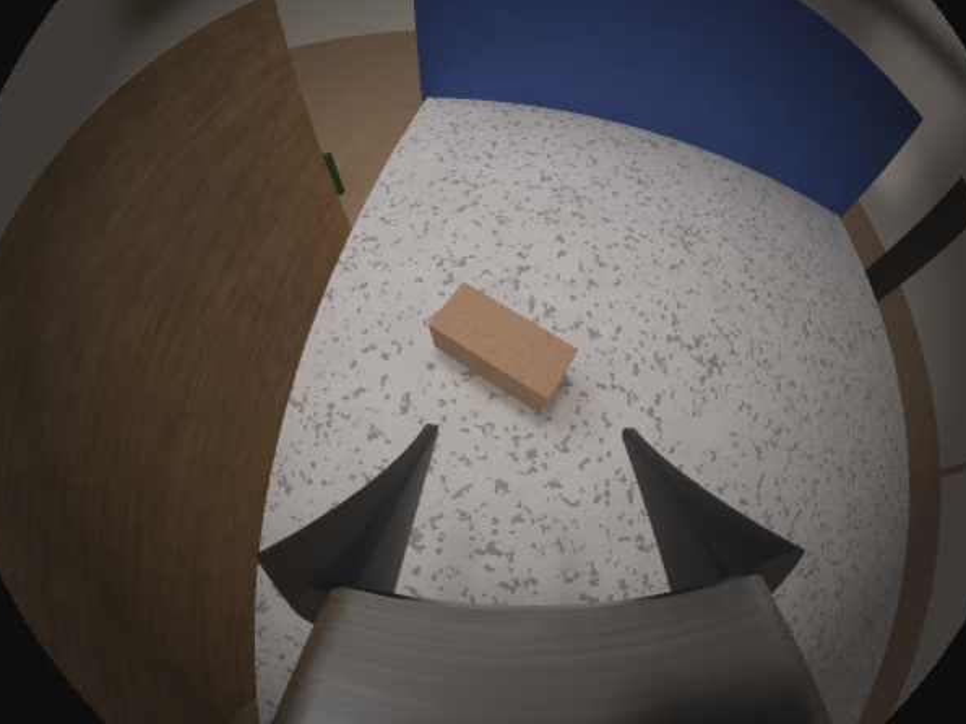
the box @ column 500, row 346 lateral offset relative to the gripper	0.018 meters left
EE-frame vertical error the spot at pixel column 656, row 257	0.058 meters up
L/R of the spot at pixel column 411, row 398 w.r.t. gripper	left
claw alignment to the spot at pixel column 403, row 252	0.137 meters left; 0.060 meters up
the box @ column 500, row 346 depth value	0.286 meters
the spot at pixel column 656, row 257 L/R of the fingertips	right
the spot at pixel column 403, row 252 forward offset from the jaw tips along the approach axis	0.271 meters
